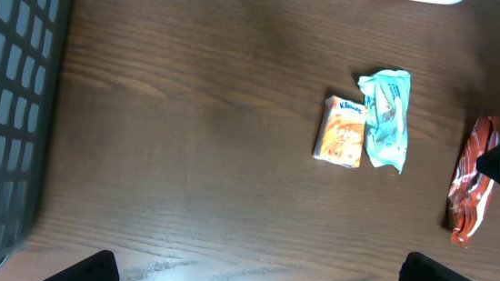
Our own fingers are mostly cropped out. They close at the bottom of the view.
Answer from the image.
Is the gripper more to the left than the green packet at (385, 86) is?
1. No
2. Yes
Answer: 2
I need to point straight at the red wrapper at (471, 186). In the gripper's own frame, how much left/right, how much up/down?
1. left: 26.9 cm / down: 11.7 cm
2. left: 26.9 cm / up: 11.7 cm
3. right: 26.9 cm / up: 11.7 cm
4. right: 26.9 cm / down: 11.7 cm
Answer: 4
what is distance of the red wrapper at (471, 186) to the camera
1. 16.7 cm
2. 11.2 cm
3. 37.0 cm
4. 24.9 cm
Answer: 3
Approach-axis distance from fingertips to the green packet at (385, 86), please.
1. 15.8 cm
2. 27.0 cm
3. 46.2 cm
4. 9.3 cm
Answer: 2
